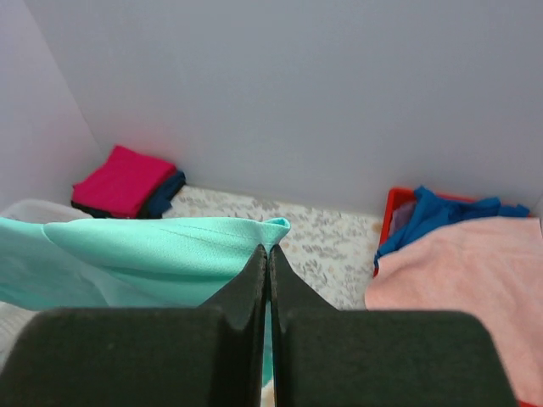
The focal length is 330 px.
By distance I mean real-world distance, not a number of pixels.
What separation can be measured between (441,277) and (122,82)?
0.871m

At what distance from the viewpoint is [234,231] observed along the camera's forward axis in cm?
16.6

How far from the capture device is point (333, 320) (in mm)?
33

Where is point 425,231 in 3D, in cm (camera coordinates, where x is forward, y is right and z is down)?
(67.6, 31.3, 5.0)

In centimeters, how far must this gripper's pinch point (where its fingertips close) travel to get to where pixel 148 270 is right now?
6.6

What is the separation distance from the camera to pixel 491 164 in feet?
2.231

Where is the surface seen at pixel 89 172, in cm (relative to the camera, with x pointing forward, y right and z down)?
(105.5, -58.1, -11.1)

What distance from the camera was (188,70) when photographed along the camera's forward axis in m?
0.778

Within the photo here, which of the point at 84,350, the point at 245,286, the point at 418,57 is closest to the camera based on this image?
the point at 84,350

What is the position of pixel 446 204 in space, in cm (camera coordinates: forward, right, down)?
(72.2, 38.1, -0.5)

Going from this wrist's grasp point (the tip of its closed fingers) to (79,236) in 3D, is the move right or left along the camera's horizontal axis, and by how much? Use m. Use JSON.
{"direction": "left", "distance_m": 0.096}

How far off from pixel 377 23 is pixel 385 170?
314 millimetres

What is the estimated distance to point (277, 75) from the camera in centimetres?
71.2

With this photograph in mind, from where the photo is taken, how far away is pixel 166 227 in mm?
172

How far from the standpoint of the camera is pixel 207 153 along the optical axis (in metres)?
0.926

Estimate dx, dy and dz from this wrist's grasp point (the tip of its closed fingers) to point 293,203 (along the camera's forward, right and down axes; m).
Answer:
(0.753, 0.061, -0.028)

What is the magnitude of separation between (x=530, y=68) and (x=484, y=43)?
0.087 meters

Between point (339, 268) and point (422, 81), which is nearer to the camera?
point (422, 81)

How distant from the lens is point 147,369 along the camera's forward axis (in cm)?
3.0

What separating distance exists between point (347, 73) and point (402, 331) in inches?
27.54

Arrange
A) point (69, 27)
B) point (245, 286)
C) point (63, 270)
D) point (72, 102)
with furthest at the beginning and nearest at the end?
point (72, 102), point (69, 27), point (63, 270), point (245, 286)

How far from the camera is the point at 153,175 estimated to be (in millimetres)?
934

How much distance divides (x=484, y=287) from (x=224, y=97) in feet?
2.172

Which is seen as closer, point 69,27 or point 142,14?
point 142,14

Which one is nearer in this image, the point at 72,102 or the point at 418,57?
the point at 418,57

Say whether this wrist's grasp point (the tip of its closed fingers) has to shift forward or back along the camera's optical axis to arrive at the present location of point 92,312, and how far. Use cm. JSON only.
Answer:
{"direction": "back", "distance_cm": 11.5}

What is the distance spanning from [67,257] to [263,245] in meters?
0.105
